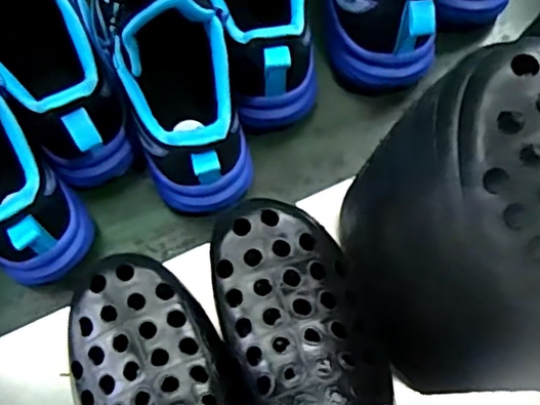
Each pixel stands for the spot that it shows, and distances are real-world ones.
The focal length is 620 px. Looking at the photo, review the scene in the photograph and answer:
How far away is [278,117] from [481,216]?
0.236m

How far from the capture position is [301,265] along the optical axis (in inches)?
12.63

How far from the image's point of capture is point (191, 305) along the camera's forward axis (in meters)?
0.323

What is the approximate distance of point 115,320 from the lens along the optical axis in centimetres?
31.3

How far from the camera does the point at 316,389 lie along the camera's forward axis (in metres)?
0.281

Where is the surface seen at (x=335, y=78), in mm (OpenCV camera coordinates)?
(52, -98, 527)

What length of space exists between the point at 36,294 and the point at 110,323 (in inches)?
7.39

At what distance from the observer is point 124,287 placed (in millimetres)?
317

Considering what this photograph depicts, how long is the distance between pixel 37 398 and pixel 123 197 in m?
0.170

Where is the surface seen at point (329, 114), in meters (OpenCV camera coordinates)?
(0.048, -0.070, 0.531)

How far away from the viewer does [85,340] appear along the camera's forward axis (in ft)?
1.030

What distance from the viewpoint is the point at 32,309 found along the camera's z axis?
1.554 ft

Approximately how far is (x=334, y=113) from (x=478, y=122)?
25.3cm

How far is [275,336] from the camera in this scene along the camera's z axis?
0.300 metres

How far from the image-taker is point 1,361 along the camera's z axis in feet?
1.405

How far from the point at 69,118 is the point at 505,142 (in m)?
0.267

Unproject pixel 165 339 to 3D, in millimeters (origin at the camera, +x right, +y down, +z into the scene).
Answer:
(-53, 70, 307)
